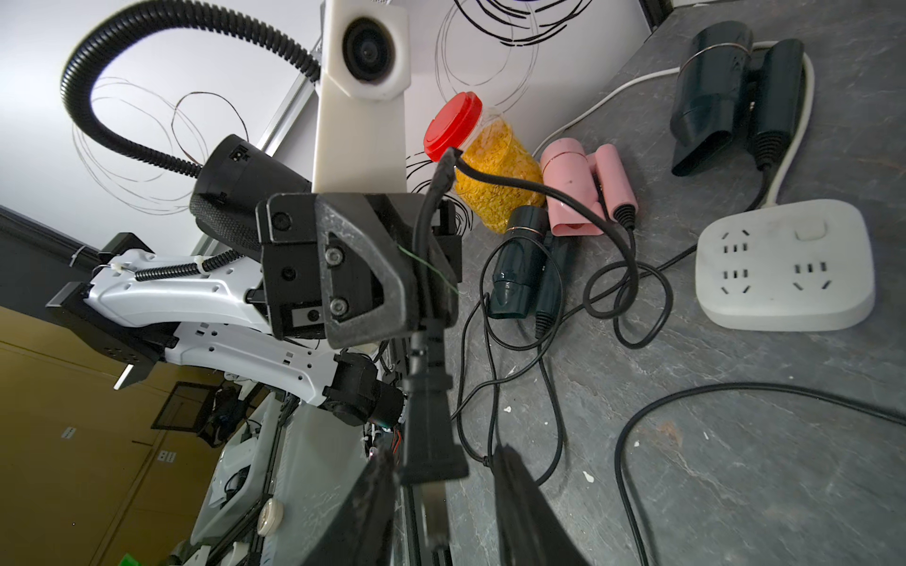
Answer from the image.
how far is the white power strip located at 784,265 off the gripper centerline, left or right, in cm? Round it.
Right 27 centimetres
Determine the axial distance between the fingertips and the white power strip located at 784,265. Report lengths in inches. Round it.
Roughly 7 inches
